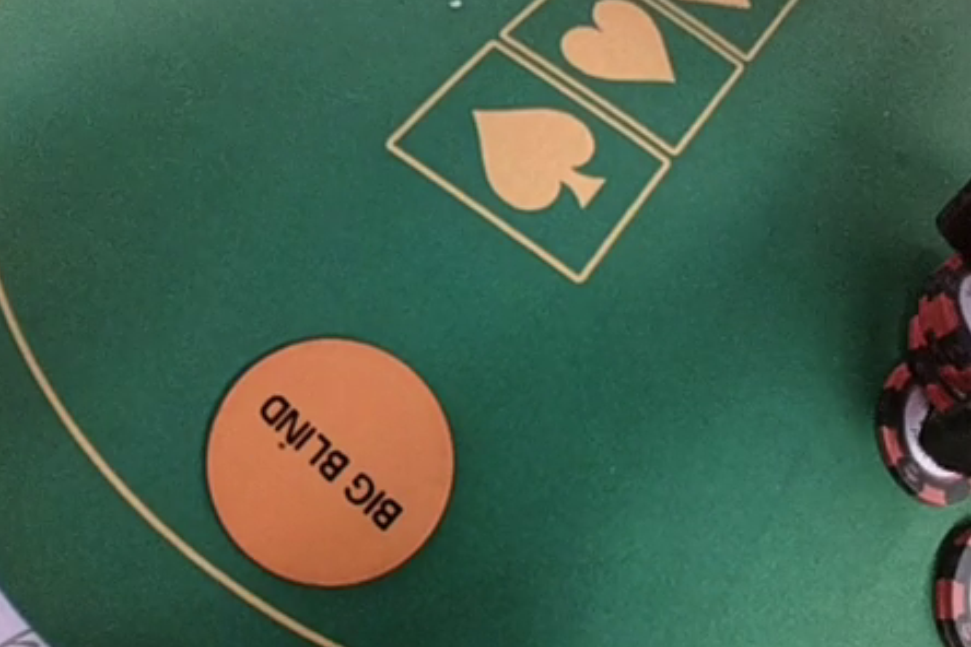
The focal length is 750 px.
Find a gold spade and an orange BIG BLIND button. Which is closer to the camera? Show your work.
Gold spade: pixel (536, 147), depth ≈ 16.9 cm
Orange BIG BLIND button: pixel (329, 468), depth ≈ 13.9 cm
Comparison: 13.9 < 16.9
Closer to the camera: orange BIG BLIND button
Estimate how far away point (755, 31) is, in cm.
19.6
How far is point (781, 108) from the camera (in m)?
0.191
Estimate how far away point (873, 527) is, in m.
0.171
